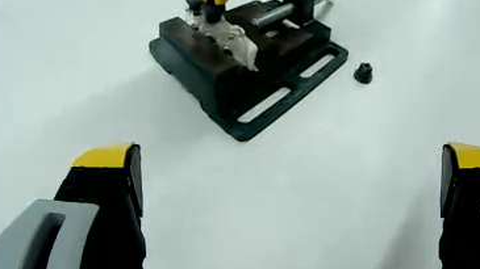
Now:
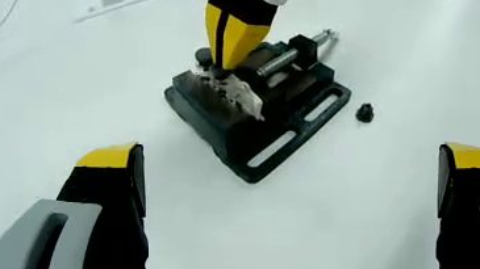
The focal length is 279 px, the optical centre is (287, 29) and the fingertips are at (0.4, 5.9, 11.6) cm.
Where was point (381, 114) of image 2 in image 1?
[380, 76]
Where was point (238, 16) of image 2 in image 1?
out of view
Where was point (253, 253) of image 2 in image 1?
[244, 222]
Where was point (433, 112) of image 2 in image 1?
[431, 81]
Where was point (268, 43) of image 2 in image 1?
[260, 2]
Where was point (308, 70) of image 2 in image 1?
[303, 26]
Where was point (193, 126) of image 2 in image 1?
[180, 79]
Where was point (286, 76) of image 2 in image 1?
[278, 33]
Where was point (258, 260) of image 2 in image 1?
[250, 230]
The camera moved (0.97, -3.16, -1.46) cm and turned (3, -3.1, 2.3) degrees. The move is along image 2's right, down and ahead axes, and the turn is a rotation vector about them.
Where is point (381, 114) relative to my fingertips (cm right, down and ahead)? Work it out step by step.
Same point in image 1: (380, 76)
Lens distortion: too large to triangulate
Depth ≈ 26.9 cm
Right of the camera ≈ 9.8 cm
Down from the camera ≈ 8.9 cm
From the fingertips = (right, down, depth) - fingertips = (9.8, 8.9, 26.9) - (0.4, 5.9, 11.6) = (9.4, 3.0, 15.3) cm
Between the fingers? no
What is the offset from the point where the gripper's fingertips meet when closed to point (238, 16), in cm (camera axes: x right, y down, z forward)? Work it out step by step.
Same point in image 1: out of view, so can't triangulate
Depth ≈ 19.0 cm
Right of the camera = (x - centre x) × depth / focal length = (238 - 287) × 19.0 / 279 = -3.3 cm
Down from the camera = (y - centre y) × depth / focal length = (16 - 29) × 19.0 / 279 = -0.9 cm
From the fingertips = (right, down, depth) - fingertips = (-3.3, -0.9, 19.0) - (0.4, 5.9, 11.6) = (-3.7, -6.8, 7.4) cm
Between the fingers? no
